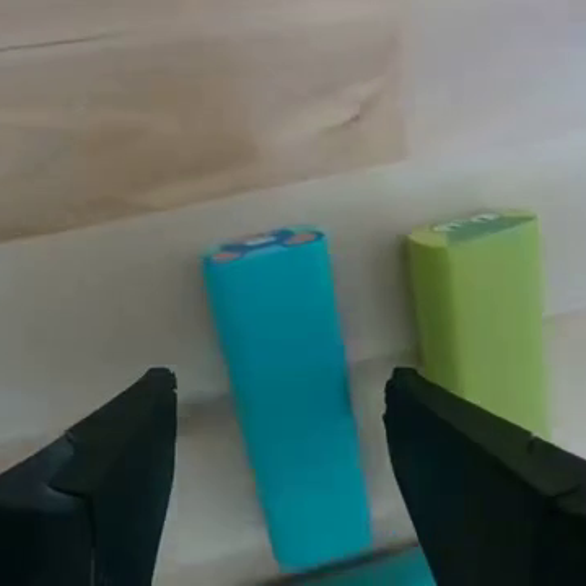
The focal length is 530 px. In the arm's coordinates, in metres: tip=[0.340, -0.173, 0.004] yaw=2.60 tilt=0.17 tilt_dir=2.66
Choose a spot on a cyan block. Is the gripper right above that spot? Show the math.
Cyan block: at (288, 391)
Going straight down, the gripper lands at: (282, 390)
Gap right in the image ≈ 0.000 m
Gap up in the image ≈ 0.001 m
Image right, in the arm's axes = (cos(yaw), sin(yaw)) = (cos(2.60), sin(2.60)) = (-0.857, 0.516)
Image up, in the arm's axes = (-sin(yaw), cos(yaw)) = (-0.516, -0.857)
Move = gap right × image right + gap up × image up = 0.000 × (-0.857, 0.516) + 0.001 × (-0.516, -0.857) = (-0.001, -0.001) m
Goal = tip + move = (0.340, -0.173) + (-0.001, -0.001) = (0.339, -0.174) m
Distance to move = √((-0.001)² + (-0.001)²) = 0.001 m
Lined up (within 0.02 m)? 0.001 < 0.02, so yes
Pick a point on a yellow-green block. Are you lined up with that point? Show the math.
Yellow-green block: at (482, 318)
Going straight down, the gripper lands at: (282, 390)
Gap right in the image ≈ 0.043 m
Gap up in the image ≈ 0.013 m
Image right, in the arm's axes = (cos(yaw), sin(yaw)) = (cos(2.60), sin(2.60)) = (-0.857, 0.516)
Image up, in the arm's axes = (-sin(yaw), cos(yaw)) = (-0.516, -0.857)
Move = gap right × image right + gap up × image up = 0.043 × (-0.857, 0.516) + 0.013 × (-0.516, -0.857) = (-0.044, 0.011) m
Goal = tip + move = (0.340, -0.173) + (-0.044, 0.011) = (0.296, -0.162) m
Distance to move = √((-0.044)² + 0.011²) = 0.045 m
Lined up (within 0.02 m)? 0.045 ≥ 0.02, so no
